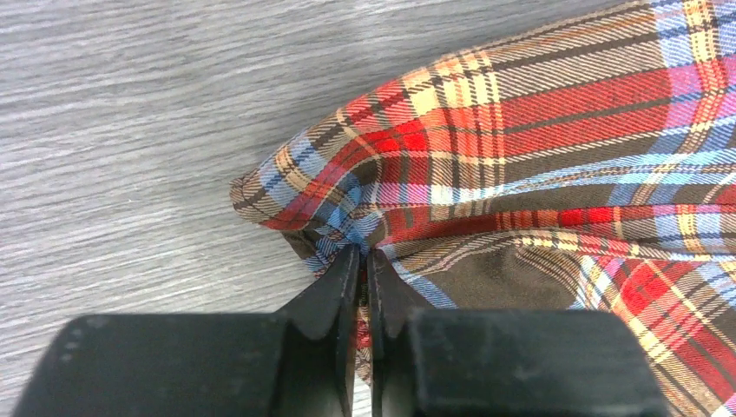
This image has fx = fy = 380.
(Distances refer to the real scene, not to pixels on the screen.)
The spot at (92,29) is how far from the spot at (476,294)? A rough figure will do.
approximately 17 cm

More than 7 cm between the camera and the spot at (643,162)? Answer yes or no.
yes

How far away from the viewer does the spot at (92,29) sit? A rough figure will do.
approximately 13 cm

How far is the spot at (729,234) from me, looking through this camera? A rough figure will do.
approximately 15 cm

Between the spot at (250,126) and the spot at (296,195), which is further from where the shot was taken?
the spot at (250,126)

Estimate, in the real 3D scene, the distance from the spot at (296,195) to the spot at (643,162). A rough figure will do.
approximately 11 cm

